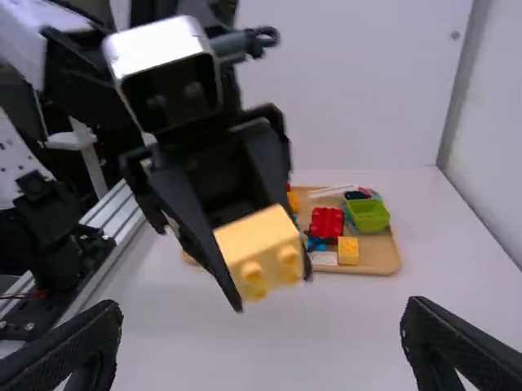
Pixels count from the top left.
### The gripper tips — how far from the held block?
about 3.3 cm

